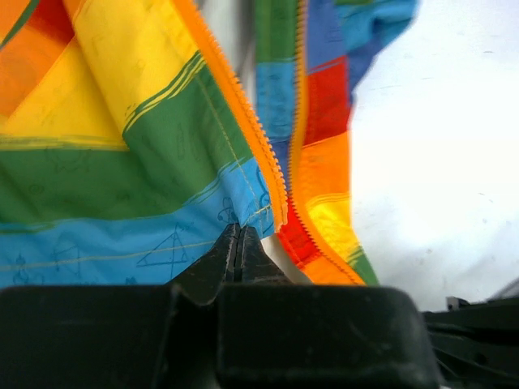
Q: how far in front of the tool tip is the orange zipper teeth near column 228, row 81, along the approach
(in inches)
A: Estimated 2.3 inches.
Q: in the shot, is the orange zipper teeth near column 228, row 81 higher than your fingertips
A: Yes.
